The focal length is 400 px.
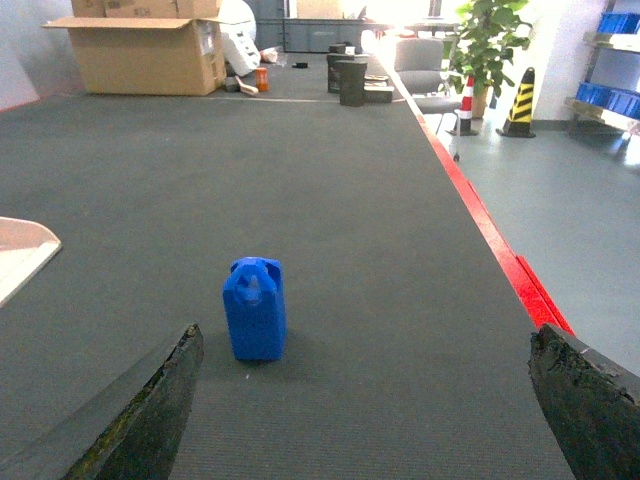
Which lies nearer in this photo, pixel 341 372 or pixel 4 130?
pixel 341 372

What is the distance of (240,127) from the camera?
3.589 ft

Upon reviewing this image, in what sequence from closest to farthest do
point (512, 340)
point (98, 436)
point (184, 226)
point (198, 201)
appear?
1. point (98, 436)
2. point (512, 340)
3. point (184, 226)
4. point (198, 201)

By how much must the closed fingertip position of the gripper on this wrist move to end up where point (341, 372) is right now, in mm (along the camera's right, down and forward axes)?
(4, 88, 257)

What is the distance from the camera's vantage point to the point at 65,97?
144.1 cm

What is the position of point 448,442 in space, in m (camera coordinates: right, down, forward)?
(0.092, 0.146, 0.300)

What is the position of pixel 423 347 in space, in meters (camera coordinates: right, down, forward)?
(0.093, 0.095, 0.385)

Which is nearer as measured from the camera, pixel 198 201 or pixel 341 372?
pixel 341 372

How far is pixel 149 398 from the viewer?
0.242 feet

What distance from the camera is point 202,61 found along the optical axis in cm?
141.9

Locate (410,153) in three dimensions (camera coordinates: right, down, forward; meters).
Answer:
(0.192, -0.221, 0.917)

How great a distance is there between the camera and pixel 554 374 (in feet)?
0.290

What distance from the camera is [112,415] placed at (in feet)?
0.220

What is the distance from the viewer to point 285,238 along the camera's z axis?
57.1 cm

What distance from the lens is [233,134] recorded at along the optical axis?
1.037m

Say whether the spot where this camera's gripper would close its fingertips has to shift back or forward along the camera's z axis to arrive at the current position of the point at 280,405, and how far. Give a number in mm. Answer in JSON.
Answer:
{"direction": "forward", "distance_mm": 227}

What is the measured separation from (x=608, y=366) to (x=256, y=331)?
290mm

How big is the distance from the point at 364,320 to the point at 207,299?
0.579 ft

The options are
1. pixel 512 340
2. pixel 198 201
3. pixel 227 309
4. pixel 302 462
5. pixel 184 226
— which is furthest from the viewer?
pixel 198 201

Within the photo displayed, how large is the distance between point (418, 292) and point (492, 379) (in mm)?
136

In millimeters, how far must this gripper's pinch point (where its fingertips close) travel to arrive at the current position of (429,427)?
250

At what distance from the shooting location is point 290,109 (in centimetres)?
129.2

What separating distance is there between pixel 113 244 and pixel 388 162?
562 millimetres

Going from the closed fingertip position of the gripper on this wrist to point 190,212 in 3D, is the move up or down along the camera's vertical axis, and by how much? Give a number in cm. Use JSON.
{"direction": "up", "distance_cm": 8.3}

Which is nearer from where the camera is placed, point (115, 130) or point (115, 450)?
point (115, 450)

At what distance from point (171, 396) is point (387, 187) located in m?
0.693

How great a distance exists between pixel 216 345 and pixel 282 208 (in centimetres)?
31.8
